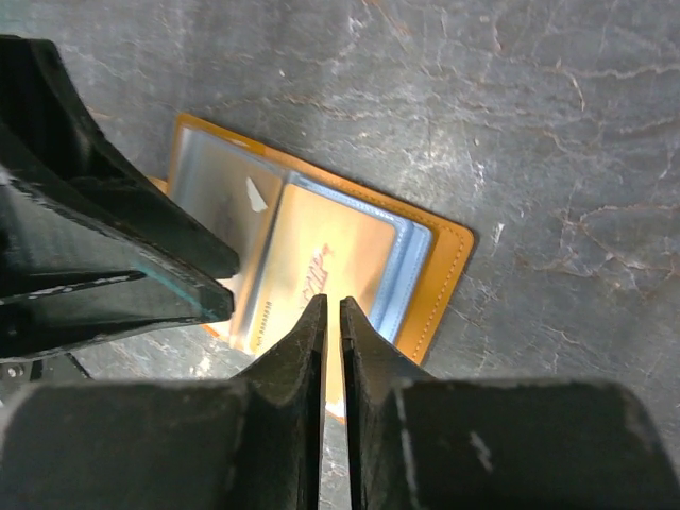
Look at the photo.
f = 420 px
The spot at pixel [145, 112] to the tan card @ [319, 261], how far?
About 14.3cm
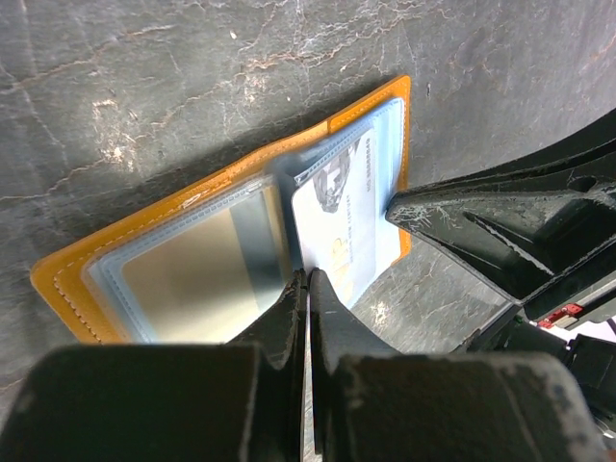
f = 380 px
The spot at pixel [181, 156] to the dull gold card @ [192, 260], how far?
About 3.3cm
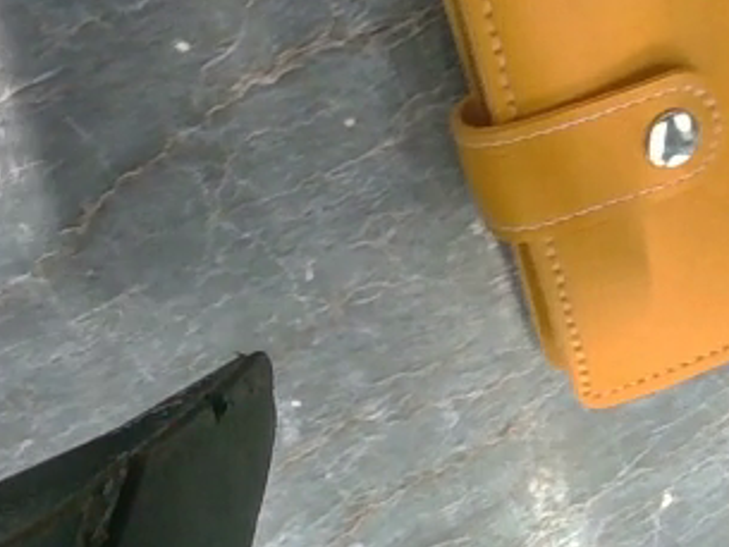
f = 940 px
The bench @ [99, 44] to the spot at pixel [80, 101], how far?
About 1.0cm
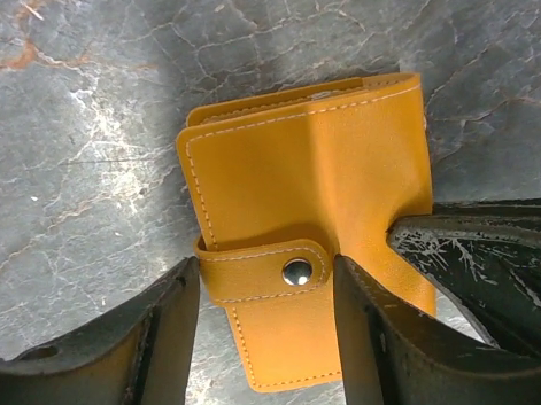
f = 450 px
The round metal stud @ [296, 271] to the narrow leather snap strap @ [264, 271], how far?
About 1.0cm
